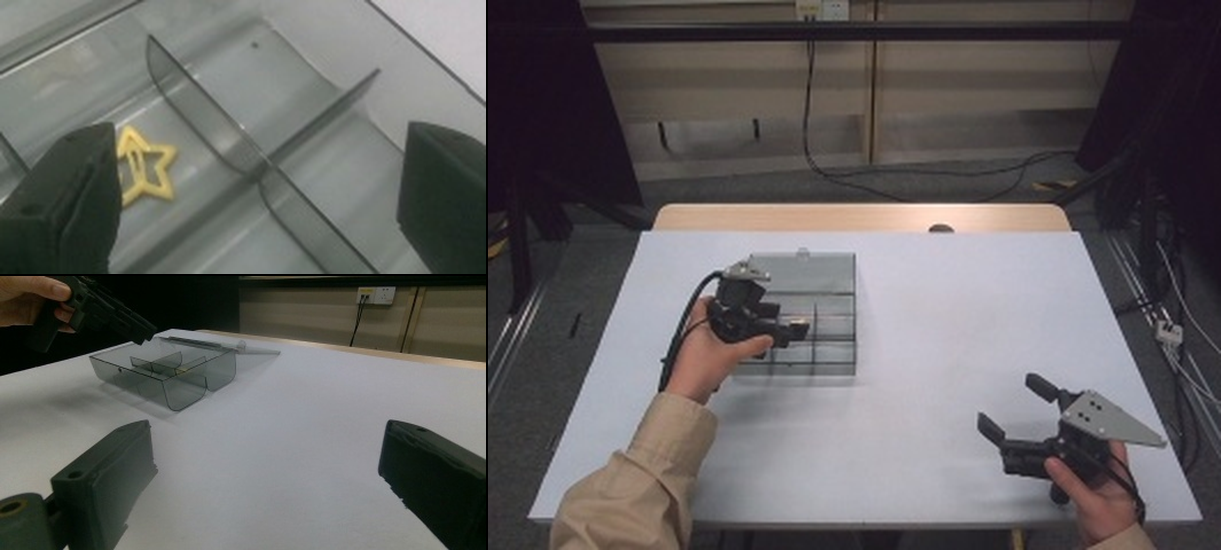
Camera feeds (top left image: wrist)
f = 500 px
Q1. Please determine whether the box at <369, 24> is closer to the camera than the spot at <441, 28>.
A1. yes

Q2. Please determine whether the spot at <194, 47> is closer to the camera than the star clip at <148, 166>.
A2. no

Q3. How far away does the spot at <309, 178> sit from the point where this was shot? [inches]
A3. 7.3 in from the camera.

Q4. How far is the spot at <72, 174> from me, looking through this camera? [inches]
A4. It's roughly 3.1 in from the lens.

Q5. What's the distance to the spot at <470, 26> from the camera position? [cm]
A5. About 24.5 cm.

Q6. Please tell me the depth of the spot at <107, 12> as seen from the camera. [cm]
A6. Depth: 14.8 cm.

